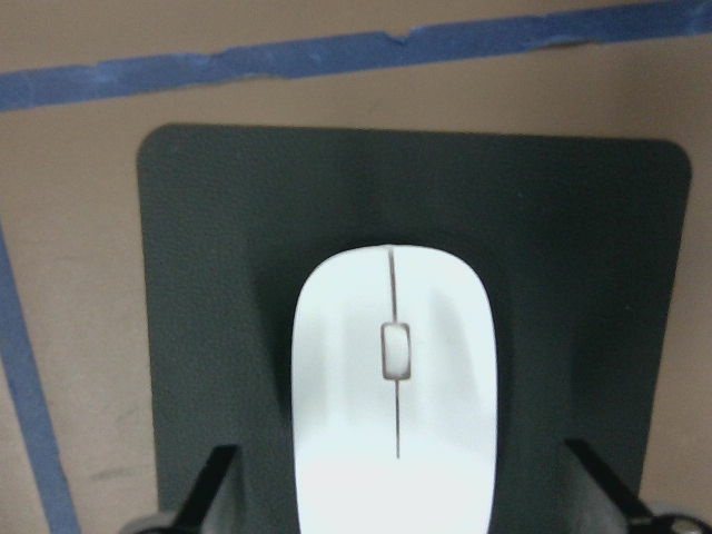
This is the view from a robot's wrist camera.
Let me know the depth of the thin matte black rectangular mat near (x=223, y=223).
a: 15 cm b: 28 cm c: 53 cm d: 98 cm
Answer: a
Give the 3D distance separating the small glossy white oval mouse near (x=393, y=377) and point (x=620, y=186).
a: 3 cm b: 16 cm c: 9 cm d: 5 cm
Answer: c
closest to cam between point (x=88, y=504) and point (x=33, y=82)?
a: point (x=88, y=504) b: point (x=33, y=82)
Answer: b
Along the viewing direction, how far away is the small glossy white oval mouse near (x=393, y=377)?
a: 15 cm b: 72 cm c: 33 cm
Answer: a
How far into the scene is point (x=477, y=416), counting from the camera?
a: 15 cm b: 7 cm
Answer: a
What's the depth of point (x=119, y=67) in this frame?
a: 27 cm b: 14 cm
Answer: b
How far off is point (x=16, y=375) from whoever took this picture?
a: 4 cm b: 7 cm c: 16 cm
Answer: c
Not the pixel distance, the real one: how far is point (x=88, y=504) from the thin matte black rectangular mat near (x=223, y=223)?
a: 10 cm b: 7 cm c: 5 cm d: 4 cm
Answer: a
